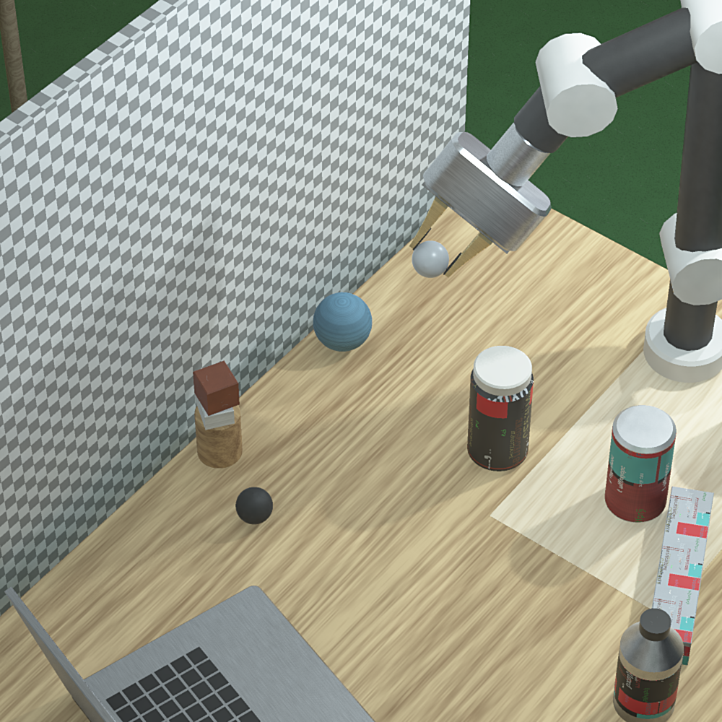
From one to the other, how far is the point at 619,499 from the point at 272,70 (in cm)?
57.8

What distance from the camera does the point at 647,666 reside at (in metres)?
2.41

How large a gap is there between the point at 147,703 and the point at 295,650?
16.0 centimetres

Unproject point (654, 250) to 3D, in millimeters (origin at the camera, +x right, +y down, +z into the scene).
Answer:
(479, -180, 4089)

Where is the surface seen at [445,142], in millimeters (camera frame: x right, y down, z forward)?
(100, -260, 2986)

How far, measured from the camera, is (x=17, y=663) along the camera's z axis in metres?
2.54

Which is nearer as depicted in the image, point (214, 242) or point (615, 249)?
point (214, 242)

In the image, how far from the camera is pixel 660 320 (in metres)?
2.81

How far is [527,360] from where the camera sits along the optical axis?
8.616 ft

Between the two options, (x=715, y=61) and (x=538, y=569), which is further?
(x=538, y=569)

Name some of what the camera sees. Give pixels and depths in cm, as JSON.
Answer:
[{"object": "ball", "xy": [430, 259], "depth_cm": 264.8}, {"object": "box", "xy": [683, 560], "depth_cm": 257.4}]

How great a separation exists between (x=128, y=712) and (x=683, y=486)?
2.132 feet

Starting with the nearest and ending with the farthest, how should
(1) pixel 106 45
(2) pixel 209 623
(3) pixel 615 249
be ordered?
(1) pixel 106 45 → (2) pixel 209 623 → (3) pixel 615 249

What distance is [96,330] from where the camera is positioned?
8.336 feet

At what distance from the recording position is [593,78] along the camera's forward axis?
249.1cm

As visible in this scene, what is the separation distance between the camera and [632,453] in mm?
2572

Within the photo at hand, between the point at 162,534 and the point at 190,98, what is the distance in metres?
0.48

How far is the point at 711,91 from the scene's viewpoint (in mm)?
2494
